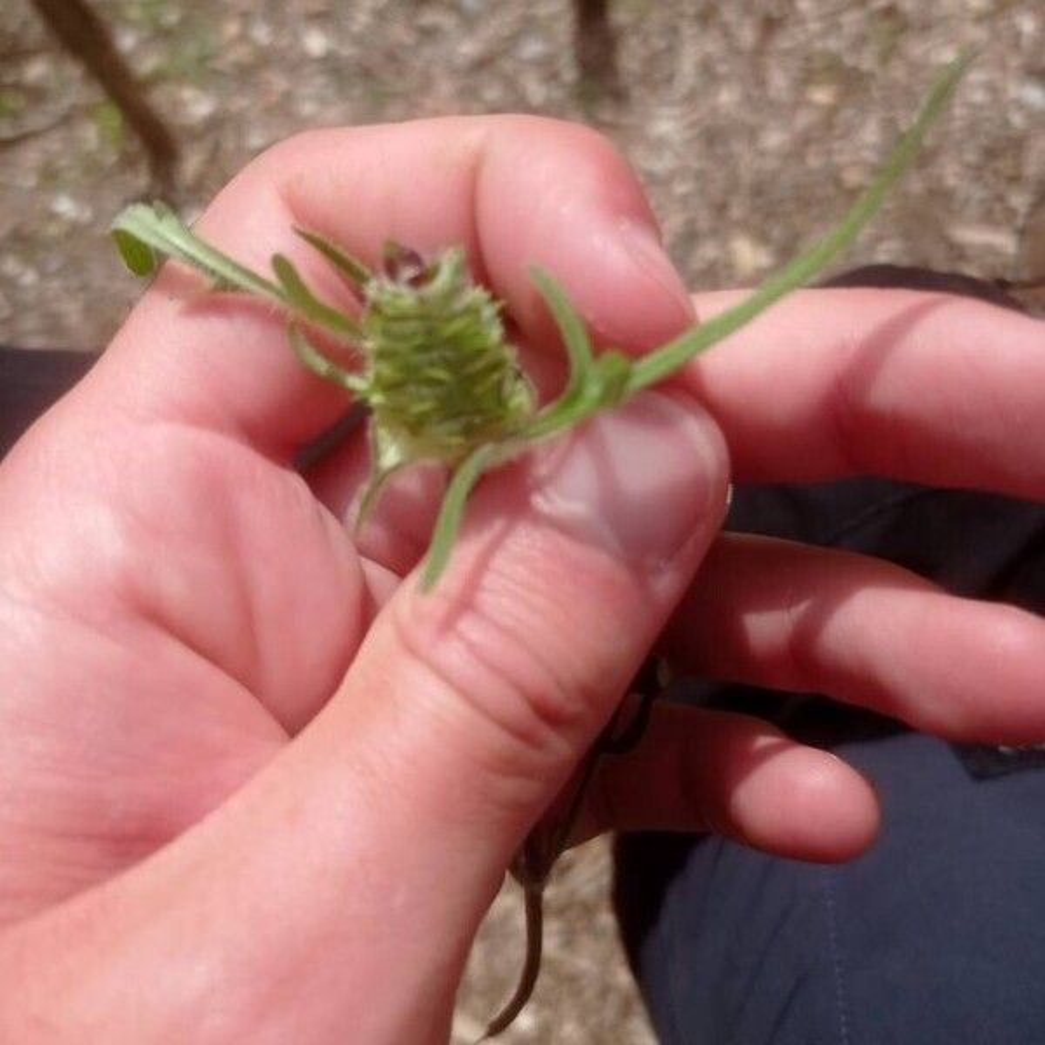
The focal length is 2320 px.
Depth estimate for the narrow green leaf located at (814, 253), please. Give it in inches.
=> I'd estimate 8.0 in.
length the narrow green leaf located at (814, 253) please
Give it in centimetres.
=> close to 4.2 cm
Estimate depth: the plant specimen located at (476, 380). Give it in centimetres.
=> The depth is 20.8 cm.
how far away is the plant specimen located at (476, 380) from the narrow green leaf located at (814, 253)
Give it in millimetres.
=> The distance is about 32 mm.
